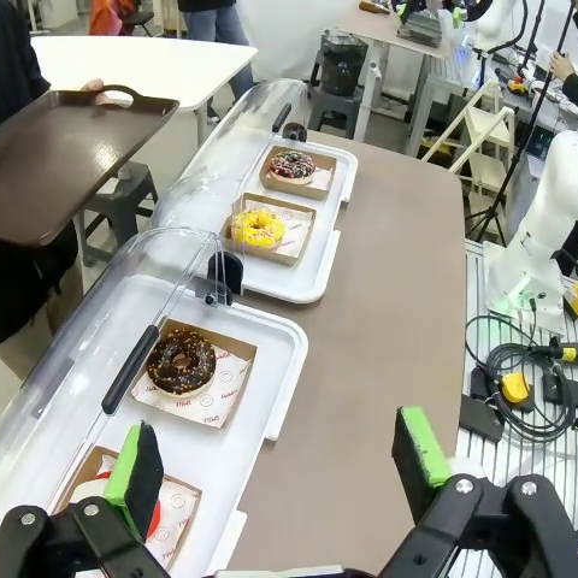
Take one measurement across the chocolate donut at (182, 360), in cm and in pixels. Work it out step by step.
Physical size ~ 9.0 cm
Edges: (157, 387), (205, 339)
Size in pixels = sqrt((205 - 157)**2 + (387 - 339)**2) = 68 px
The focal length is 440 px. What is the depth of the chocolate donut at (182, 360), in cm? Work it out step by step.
Distance from the camera = focal length * physical size / size in pixels = 440 * 9.0 / 68 = 58.2 cm
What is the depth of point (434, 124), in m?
2.554
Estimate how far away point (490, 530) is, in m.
0.082
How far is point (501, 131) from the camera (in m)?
1.600
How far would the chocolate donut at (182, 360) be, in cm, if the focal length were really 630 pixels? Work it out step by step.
Distance from the camera = focal length * physical size / size in pixels = 630 * 9.0 / 68 = 83.4 cm
